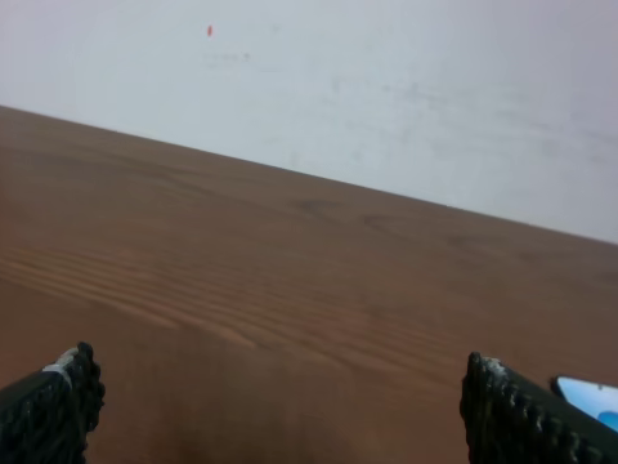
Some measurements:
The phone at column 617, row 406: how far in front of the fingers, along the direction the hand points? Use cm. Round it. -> About 16 centimeters along the axis.
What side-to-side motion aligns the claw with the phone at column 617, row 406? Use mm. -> Maybe 258 millimeters to the right.
